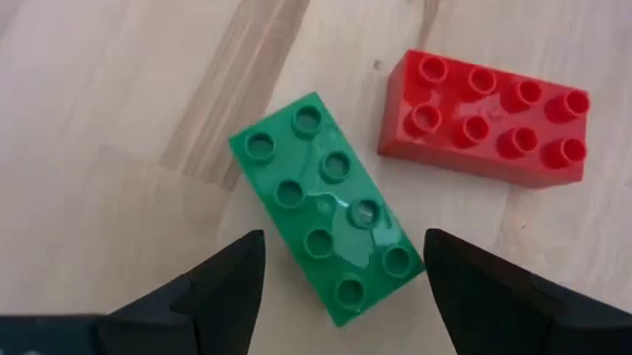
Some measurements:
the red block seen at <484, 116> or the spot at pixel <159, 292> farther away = The red block seen at <484, 116>
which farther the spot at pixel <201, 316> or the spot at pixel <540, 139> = The spot at pixel <540, 139>
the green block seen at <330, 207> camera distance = 10.4 cm
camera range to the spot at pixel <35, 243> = 11.3 cm
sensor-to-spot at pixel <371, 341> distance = 11.8 cm
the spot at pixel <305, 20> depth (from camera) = 13.8 cm
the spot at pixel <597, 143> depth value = 14.0 cm
